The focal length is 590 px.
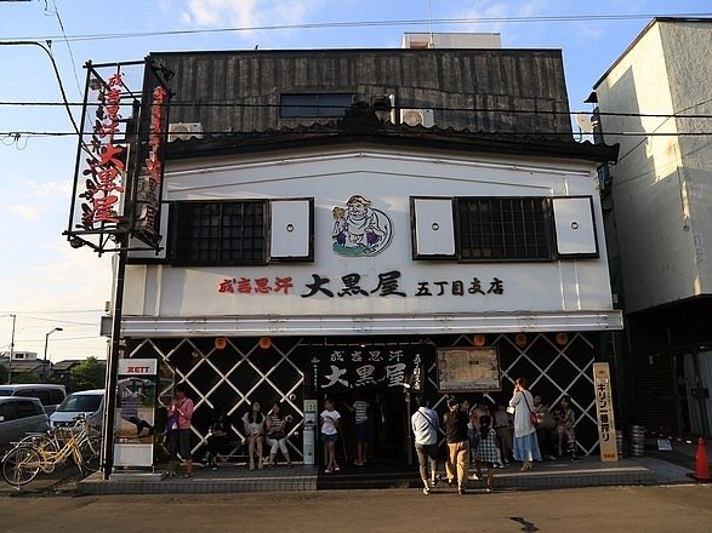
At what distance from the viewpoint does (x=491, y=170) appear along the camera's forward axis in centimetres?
1444

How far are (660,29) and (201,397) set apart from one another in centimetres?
1501

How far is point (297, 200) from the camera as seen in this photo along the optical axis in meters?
13.8

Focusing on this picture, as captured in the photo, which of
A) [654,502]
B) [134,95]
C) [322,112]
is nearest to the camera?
[654,502]

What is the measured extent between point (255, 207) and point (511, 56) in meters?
10.8

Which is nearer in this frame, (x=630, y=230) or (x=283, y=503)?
(x=283, y=503)

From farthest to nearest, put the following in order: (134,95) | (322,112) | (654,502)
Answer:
(322,112)
(134,95)
(654,502)

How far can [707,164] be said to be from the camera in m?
14.9

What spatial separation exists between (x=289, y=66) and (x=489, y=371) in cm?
1180

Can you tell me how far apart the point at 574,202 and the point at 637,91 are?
509cm

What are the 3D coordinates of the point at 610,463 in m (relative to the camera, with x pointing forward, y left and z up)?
(12.78, -5.44, -4.21)

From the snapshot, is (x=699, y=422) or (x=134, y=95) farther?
(x=699, y=422)

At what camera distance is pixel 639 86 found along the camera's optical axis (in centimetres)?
1673

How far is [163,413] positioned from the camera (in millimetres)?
13157

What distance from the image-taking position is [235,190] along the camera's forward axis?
14.1 meters

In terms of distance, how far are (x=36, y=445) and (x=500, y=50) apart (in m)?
17.4

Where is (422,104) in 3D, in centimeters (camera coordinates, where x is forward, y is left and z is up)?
(1904, -214, 521)

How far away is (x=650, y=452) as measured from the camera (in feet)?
49.6

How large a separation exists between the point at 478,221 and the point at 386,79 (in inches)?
293

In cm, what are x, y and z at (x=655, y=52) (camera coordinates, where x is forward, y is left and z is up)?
(1594, -797, 570)

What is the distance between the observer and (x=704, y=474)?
1185 cm

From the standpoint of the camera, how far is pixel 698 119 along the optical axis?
49.6 ft

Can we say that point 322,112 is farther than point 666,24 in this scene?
Yes
